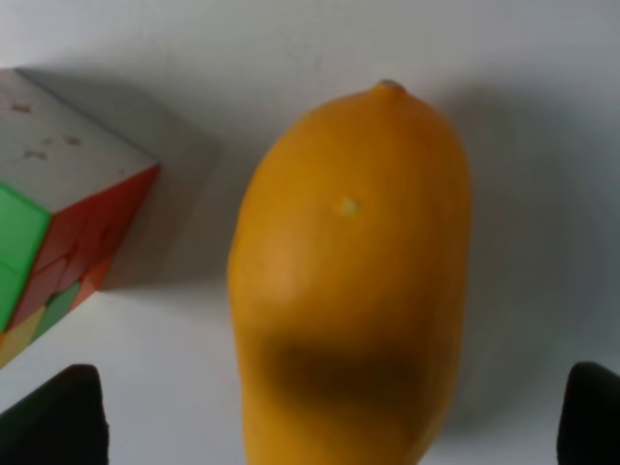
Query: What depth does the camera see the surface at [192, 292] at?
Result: About 20.5 cm
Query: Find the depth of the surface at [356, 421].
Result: About 13.8 cm
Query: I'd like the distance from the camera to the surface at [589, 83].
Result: About 16.9 cm
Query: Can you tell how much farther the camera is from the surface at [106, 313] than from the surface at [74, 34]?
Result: About 2.9 cm
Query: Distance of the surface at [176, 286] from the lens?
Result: About 20.5 cm
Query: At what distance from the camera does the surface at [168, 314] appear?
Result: About 21.0 cm
